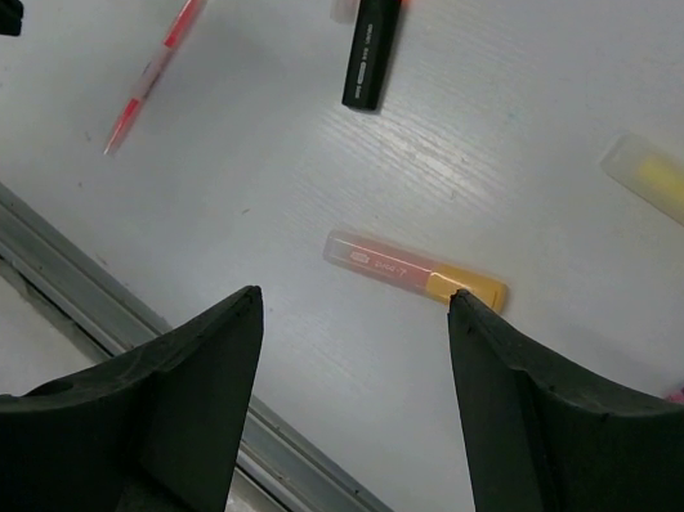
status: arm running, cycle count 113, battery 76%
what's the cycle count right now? the cycle count is 113.
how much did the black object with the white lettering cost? can't tell from a photo
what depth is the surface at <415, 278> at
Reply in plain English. Roughly 12.2 inches.
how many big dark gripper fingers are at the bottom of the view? there are two gripper fingers.
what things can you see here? a few tube-shaped items, a black stick-like item, a pale surface, a metal rail and dark gripper fingers
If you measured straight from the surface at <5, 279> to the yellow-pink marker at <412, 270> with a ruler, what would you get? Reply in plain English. Looks like 14.4 inches.
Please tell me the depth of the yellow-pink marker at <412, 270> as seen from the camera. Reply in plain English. Estimated at 12.3 inches.
